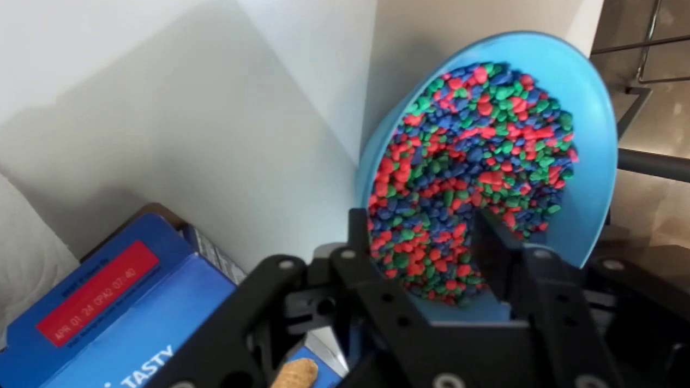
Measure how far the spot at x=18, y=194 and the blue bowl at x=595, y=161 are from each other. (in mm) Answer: 316 mm.
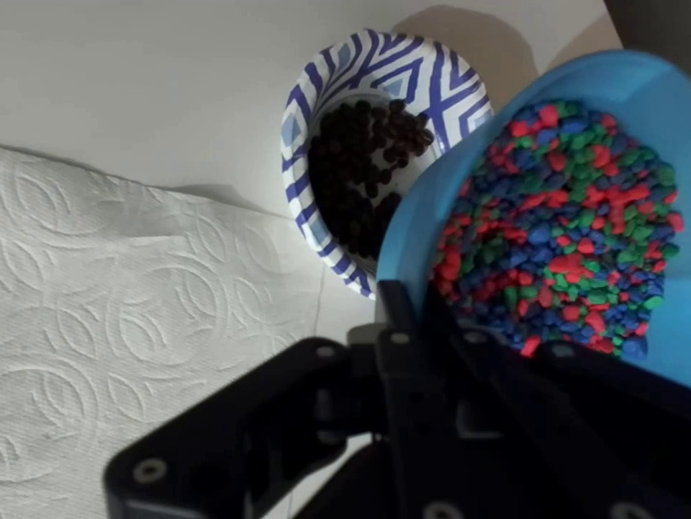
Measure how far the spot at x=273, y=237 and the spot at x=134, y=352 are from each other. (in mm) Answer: 90 mm.
